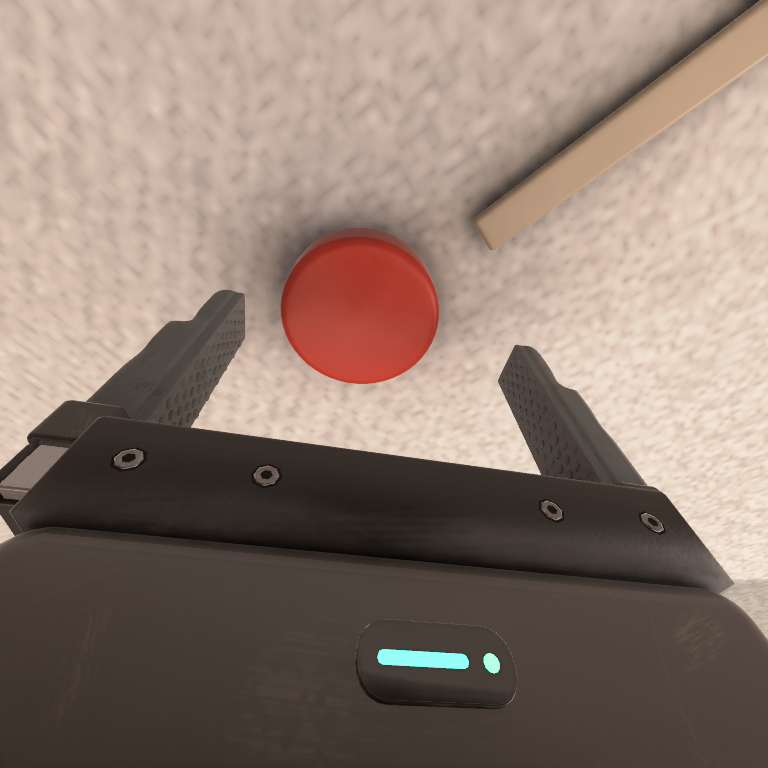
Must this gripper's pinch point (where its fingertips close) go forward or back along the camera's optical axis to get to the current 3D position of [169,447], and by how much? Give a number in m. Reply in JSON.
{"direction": "back", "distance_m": 0.093}

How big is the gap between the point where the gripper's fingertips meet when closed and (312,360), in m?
0.037

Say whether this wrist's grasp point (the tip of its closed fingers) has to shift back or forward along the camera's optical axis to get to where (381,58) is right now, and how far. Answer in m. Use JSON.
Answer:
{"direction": "back", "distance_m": 0.030}

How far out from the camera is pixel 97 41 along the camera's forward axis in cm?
11.9

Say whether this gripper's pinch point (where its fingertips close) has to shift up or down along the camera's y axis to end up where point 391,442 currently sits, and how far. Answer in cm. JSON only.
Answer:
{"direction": "down", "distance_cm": 5.5}

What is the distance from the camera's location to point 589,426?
113 mm

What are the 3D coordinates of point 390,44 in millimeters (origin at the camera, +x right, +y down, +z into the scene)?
(2, -113, 120)

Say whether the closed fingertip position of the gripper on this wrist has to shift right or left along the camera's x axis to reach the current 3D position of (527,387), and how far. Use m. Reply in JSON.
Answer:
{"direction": "right", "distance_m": 0.056}

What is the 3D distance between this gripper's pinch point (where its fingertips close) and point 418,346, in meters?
0.021

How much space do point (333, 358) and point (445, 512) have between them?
118 mm

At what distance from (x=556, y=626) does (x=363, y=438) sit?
18.2 centimetres

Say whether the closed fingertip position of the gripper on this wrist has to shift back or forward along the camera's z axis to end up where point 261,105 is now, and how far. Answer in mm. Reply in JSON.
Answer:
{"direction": "back", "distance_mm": 23}

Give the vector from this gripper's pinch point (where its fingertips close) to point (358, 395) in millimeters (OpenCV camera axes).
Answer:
(-14, 25, 55)

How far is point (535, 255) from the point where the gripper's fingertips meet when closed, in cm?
8.0

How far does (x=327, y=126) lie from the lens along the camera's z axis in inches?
5.23

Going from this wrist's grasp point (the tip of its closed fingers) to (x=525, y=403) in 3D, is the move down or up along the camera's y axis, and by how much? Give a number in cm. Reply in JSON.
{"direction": "down", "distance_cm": 2.6}

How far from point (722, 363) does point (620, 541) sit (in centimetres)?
20.0

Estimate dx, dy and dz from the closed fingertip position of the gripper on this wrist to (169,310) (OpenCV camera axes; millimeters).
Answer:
(-103, -17, 23)

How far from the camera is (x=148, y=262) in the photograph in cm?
16.1

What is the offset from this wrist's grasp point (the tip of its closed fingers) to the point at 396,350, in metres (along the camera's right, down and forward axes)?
(0.007, 0.003, 0.014)
